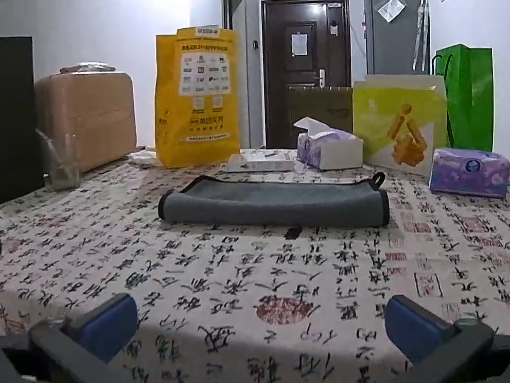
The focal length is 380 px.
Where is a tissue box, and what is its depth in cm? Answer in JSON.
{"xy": [326, 148], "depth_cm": 73.5}
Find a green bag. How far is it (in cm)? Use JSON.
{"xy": [465, 69], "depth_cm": 65.3}
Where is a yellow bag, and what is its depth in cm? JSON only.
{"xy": [197, 104], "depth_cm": 77.9}
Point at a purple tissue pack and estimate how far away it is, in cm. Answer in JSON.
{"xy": [460, 171], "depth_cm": 55.2}
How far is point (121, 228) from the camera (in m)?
0.47
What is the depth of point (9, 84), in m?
0.58
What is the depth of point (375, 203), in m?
0.44
